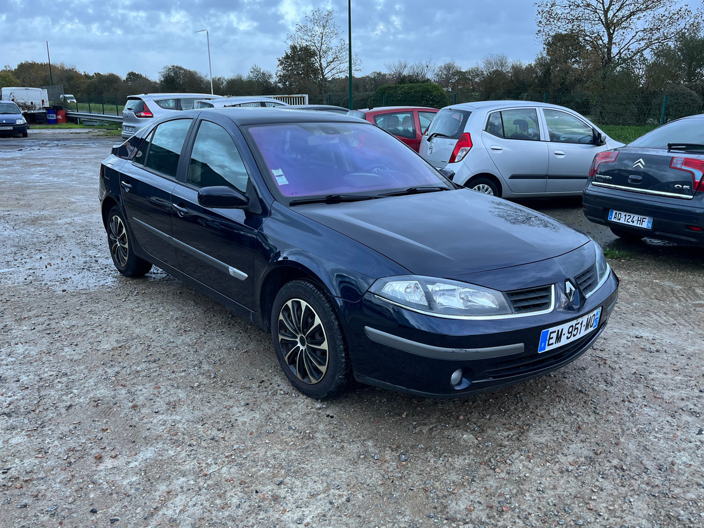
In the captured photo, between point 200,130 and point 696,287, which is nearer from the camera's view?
point 200,130

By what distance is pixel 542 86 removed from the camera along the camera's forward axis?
81.0 feet

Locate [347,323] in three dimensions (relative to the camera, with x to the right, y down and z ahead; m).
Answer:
(-0.02, 0.30, 2.95)

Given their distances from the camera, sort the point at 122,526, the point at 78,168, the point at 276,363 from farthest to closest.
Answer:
the point at 78,168
the point at 276,363
the point at 122,526

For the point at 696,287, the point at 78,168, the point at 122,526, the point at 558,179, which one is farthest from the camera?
the point at 78,168

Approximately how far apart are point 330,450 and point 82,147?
69.7ft

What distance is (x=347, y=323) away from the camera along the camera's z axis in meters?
2.95

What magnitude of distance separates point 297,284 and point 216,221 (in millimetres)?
922

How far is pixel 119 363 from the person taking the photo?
3811 millimetres

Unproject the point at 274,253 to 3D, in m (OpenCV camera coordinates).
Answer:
(-0.44, -0.06, 3.35)

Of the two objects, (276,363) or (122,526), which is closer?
(122,526)

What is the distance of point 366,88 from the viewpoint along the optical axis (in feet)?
115

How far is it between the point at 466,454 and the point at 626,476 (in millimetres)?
717

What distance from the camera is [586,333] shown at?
3.12m

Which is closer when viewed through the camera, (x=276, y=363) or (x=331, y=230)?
(x=331, y=230)

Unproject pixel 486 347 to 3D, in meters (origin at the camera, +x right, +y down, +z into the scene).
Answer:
(0.62, 0.39, 2.73)

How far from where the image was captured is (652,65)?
68.9ft

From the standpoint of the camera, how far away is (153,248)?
4737mm

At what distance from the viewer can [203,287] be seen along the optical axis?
416 cm

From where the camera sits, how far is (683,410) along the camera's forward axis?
3.23 metres

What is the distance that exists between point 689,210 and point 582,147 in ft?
11.5

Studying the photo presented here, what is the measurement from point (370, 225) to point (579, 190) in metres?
6.56

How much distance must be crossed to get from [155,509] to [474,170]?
263 inches
